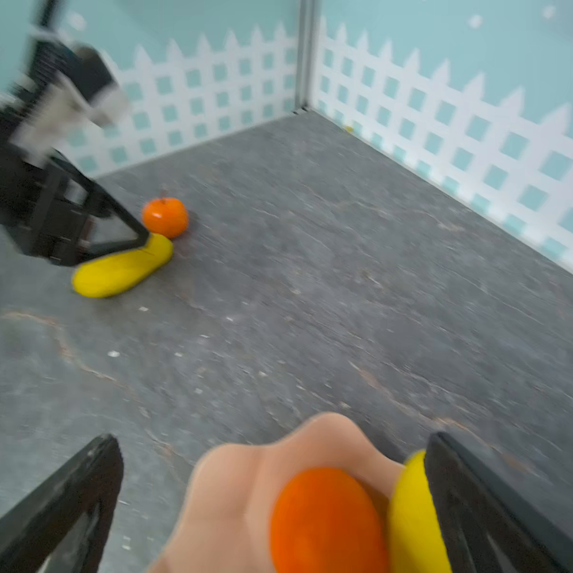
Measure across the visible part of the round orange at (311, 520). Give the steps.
Physical size: about 7.2 cm
Edge pixels: (270, 520), (381, 520)
Apparent size = 381 - 270 = 111 px
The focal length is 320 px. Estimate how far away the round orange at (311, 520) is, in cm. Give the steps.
Depth = focal length * physical size / apparent size = 320 * 7.2 / 111 = 20.8 cm
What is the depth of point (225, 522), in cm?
23.9
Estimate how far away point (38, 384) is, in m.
0.335
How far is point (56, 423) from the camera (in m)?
0.312
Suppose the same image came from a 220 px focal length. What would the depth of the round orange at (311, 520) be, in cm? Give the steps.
Depth = focal length * physical size / apparent size = 220 * 7.2 / 111 = 14.3 cm
